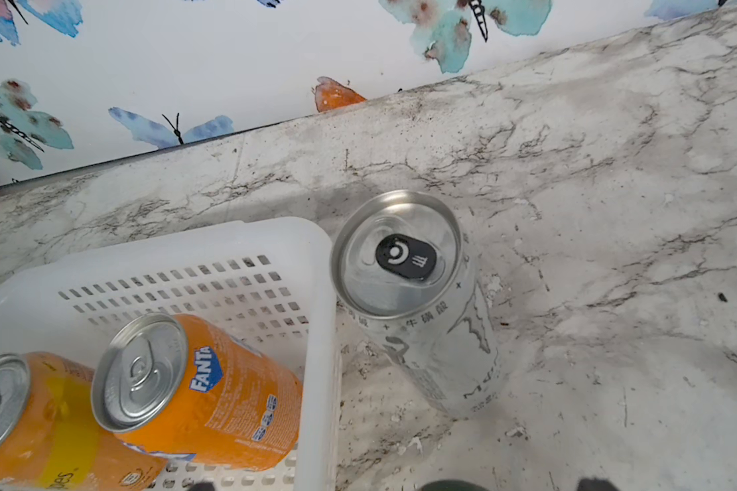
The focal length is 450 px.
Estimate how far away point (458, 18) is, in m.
0.391
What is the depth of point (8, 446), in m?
0.221
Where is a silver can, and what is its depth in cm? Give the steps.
Location: (404, 264)
Edges: (375, 343), (475, 265)
Span in pixels = sqrt((475 - 375)^2 + (343 - 265)^2) = 127 px
Physical span ≈ 4.8 cm
Distance = focal length * physical span / span in pixels = 450 * 4.8 / 127 = 17.0 cm
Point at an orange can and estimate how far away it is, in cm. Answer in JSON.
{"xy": [196, 397], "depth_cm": 20.9}
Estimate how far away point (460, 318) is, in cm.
17.5
